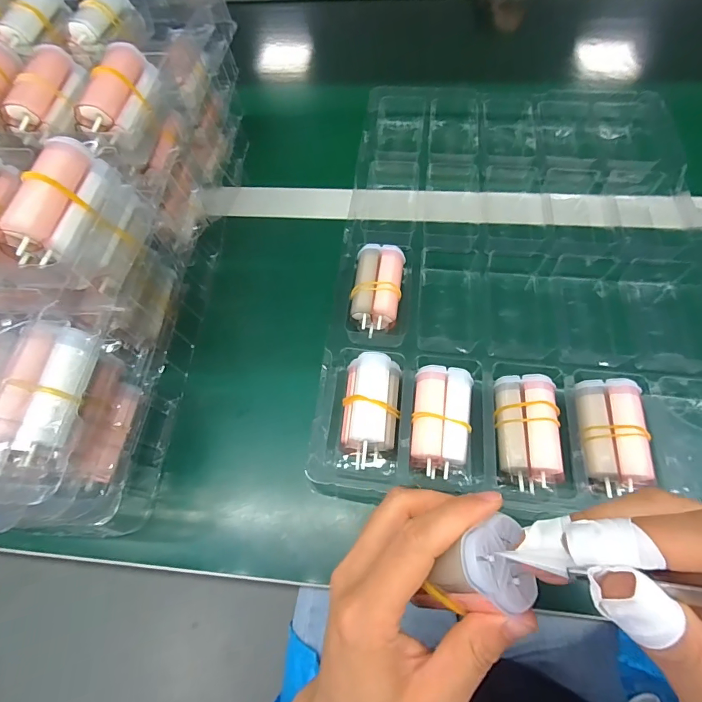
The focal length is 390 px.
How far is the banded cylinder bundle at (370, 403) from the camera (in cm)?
26.1
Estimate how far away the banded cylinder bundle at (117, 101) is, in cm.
24.8
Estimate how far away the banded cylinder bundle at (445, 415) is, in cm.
25.7
